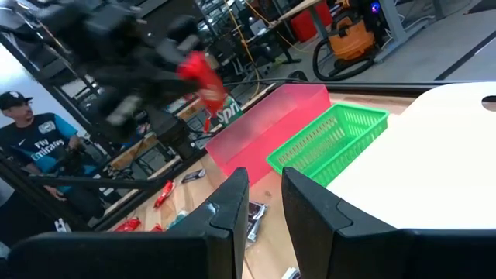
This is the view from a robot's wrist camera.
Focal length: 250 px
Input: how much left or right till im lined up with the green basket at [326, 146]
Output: right 11.8 centimetres
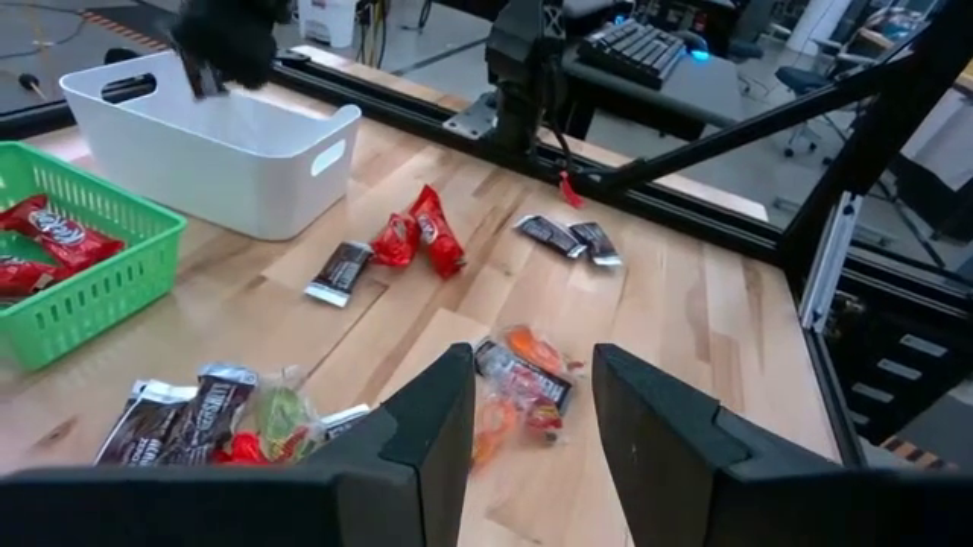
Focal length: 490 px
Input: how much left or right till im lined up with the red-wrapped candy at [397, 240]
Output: left 8.8 centimetres
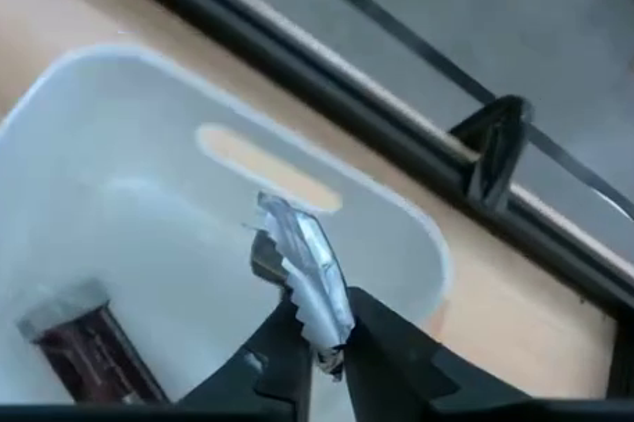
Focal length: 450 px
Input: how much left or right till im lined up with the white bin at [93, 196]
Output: left 9.7 centimetres
